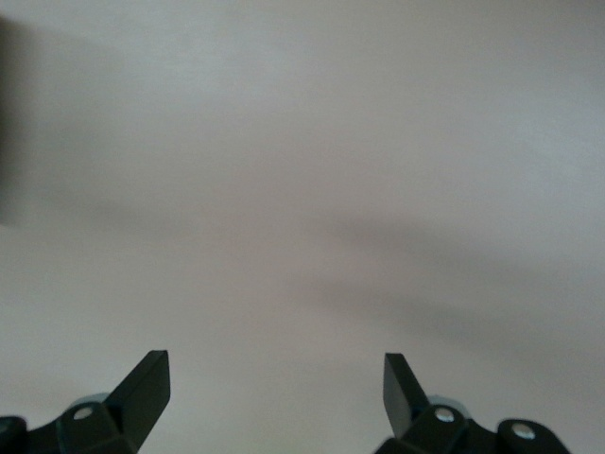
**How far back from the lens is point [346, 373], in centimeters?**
51.3 centimeters

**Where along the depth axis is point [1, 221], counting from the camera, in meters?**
0.485 meters

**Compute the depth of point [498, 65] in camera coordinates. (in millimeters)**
411 millimeters

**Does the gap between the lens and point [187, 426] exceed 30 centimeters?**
yep

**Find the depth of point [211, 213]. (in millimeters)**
468 millimeters

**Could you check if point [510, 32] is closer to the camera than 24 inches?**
yep

